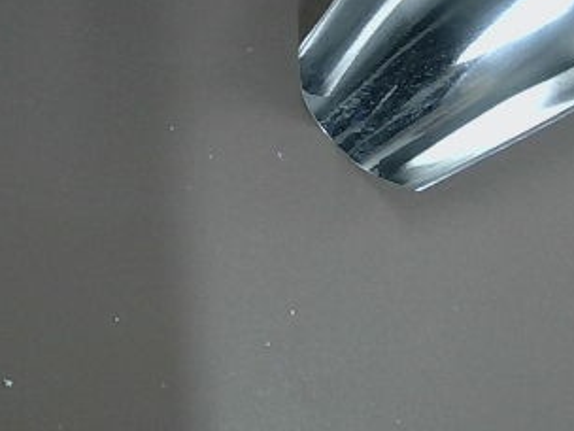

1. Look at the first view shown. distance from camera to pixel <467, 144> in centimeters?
It's 32.5 cm away.
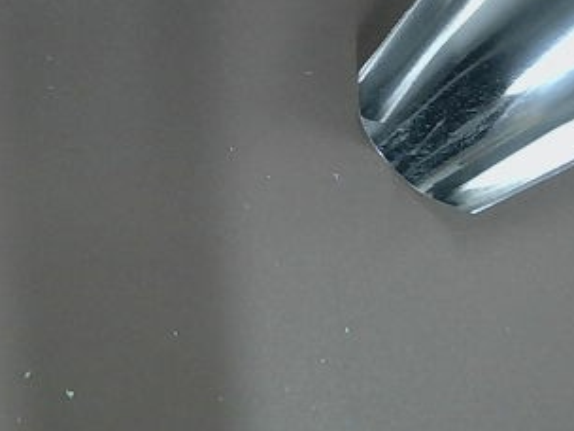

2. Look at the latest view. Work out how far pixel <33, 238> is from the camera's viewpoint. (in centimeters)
Somewhere near 36.3 cm.
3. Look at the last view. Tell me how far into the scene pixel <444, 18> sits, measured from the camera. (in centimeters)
I'd say 32.0 cm.
